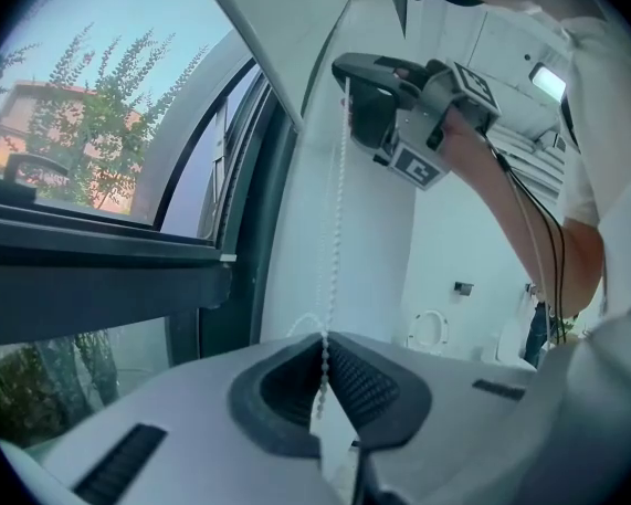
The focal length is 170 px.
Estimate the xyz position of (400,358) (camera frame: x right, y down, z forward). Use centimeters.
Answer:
(3.9, 5.0, 6.5)

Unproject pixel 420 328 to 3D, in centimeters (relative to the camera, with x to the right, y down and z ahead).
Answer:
(107.0, 78.7, 143.9)

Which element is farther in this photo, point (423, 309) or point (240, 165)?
point (423, 309)

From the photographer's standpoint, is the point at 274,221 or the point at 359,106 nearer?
the point at 359,106

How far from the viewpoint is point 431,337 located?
140.3cm

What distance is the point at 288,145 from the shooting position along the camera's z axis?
10.95 inches

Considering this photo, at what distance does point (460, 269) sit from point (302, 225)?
1985mm

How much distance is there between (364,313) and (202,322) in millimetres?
313

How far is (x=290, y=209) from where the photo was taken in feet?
0.958

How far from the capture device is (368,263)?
24.9 cm

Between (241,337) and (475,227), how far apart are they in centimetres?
231.6

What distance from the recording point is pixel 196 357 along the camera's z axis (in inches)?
11.63

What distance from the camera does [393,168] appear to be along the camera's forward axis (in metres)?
0.166

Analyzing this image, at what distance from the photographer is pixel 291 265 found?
0.284 meters

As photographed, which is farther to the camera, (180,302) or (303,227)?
(303,227)

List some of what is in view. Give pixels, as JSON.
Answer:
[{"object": "chain", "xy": [337, 216]}]

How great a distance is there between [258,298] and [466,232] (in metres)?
2.162

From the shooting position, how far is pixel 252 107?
23.4 centimetres
